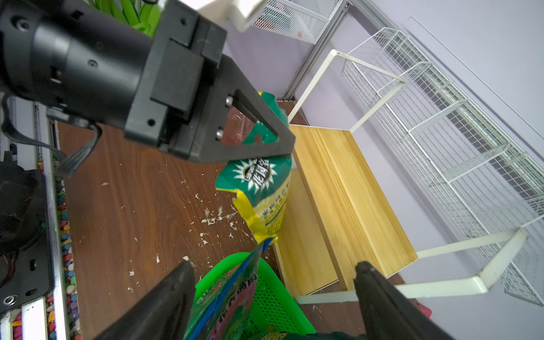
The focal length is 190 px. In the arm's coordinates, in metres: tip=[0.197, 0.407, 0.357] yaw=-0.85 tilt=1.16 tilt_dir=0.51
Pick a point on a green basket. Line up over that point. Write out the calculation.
Green basket: pixel (276, 314)
Spot straight below the gripper: (221, 294)
Gap right in the image ≈ 0.139 m
Gap up in the image ≈ -0.009 m
Image right, in the arm's axes = (cos(yaw), sin(yaw)) = (cos(-0.85), sin(-0.85)) = (0.660, -0.751)
Image up, in the arm's axes = (-sin(yaw), cos(yaw)) = (0.751, 0.660)
Move = gap right × image right + gap up × image up = 0.139 × (0.660, -0.751) + (-0.009) × (0.751, 0.660) = (0.085, -0.110) m
New position = tip + move = (0.197, 0.407) + (0.085, -0.110) = (0.282, 0.297) m
Distance to move = √(0.085² + (-0.110)²) = 0.139 m
Lined up before moving (within 0.02 m)? 0.139 ≥ 0.02, so no
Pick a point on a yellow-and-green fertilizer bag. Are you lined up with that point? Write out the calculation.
Yellow-and-green fertilizer bag: pixel (257, 177)
Spot straight below the gripper: (221, 294)
Gap right in the image ≈ -0.006 m (measured parallel to the ground, though from here the point appears right of the landing spot)
Gap up in the image ≈ 0.061 m
Image right, in the arm's axes = (cos(yaw), sin(yaw)) = (cos(-0.85), sin(-0.85)) = (0.660, -0.751)
Image up, in the arm's axes = (-sin(yaw), cos(yaw)) = (0.751, 0.660)
Move = gap right × image right + gap up × image up = -0.006 × (0.660, -0.751) + 0.061 × (0.751, 0.660) = (0.042, 0.045) m
New position = tip + move = (0.197, 0.407) + (0.042, 0.045) = (0.239, 0.452) m
Distance to move = √(0.042² + 0.045²) = 0.062 m
Lined up (within 0.02 m)? 0.062 ≥ 0.02, so no
